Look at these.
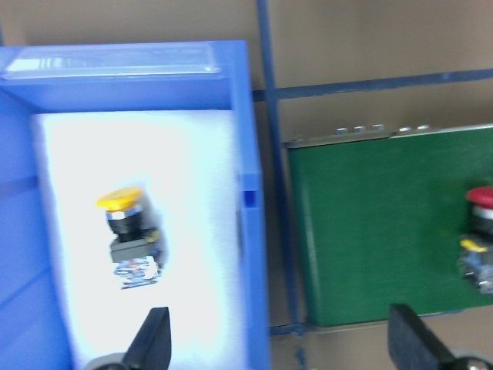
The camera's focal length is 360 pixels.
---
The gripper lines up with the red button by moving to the right.
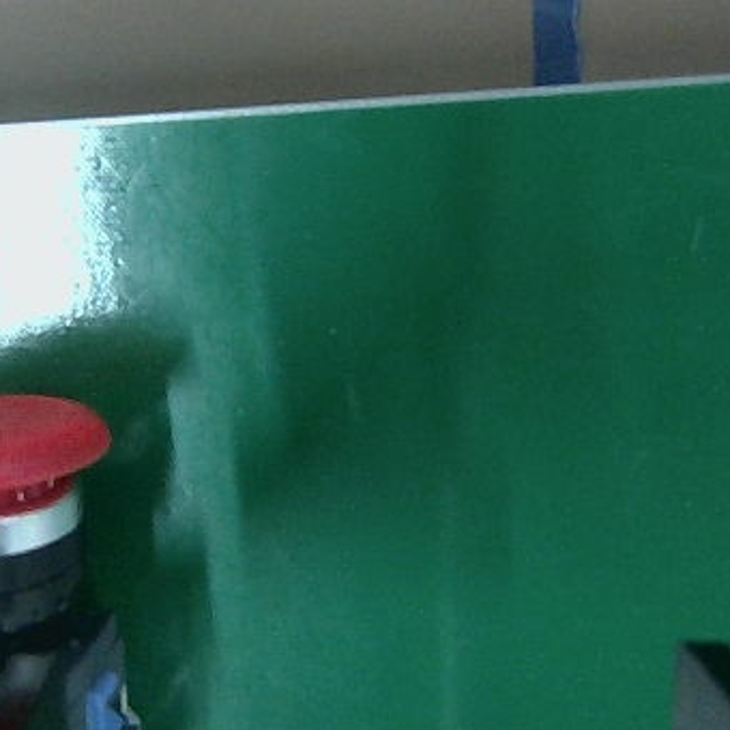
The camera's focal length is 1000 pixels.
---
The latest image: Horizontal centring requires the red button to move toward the right.
